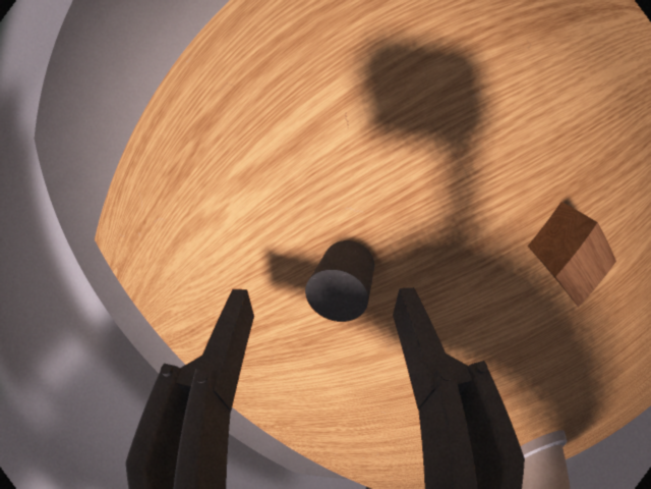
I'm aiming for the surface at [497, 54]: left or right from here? Right
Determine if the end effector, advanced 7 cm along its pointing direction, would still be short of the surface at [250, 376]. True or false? False
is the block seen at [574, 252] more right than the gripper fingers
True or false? True
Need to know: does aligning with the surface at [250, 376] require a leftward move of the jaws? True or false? True
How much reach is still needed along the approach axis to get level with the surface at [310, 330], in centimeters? Approximately 2.2 cm
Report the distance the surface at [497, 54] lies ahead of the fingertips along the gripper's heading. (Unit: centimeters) Approximately 1.6 cm
